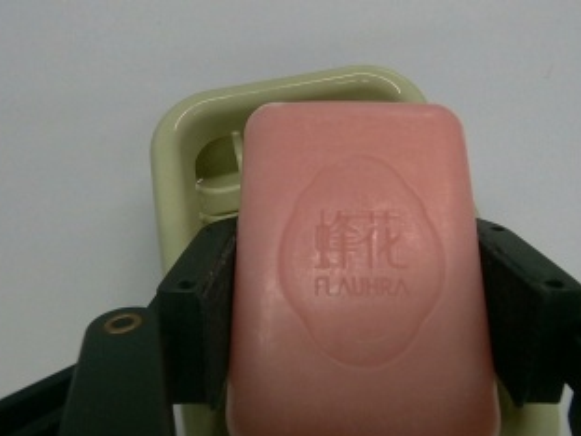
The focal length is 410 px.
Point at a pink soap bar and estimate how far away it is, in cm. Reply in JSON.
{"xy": [364, 369], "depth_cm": 7.3}
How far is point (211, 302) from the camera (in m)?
0.072
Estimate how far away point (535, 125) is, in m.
0.161
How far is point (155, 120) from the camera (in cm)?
15.6
